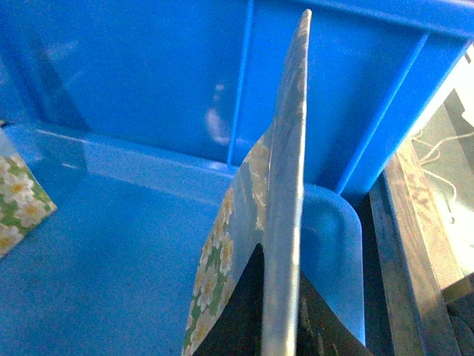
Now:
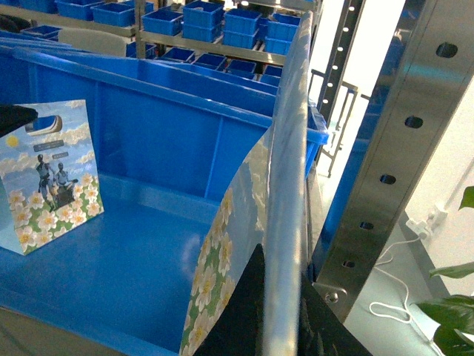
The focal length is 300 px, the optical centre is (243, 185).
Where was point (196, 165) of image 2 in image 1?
[204, 107]
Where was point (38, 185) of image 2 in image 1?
out of view
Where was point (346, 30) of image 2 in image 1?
out of view
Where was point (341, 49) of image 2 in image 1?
out of view
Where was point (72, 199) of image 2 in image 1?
out of view
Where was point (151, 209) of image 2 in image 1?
[138, 188]
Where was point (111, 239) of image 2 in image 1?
[70, 276]
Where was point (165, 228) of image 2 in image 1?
[165, 228]
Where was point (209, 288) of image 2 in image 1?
moved
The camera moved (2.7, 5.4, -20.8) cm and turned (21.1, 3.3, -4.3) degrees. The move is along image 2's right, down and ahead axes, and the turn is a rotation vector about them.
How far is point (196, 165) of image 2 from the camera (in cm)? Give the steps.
Match in image 1: (204, 107)
Lens distortion: small
With the camera's turn undone = (204, 107) rotated by (-21.1, -3.3, 4.3) degrees = (189, 216)
Disparity in y = 216 − 165 = 51 px
Pixels from centre = 216 − 185 = 31 px
Depth = (focal length × move down − pixels from centre × move ahead) / disparity = (300 × 5.4 − 31 × (-20.8)) / 51 = (1620 − (-644.8)) / 51 = 2264.8 / 51 = 44.4 cm
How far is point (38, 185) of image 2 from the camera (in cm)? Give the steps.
Match in image 1: out of view, so can't triangulate
Depth ≈ 32.7 cm
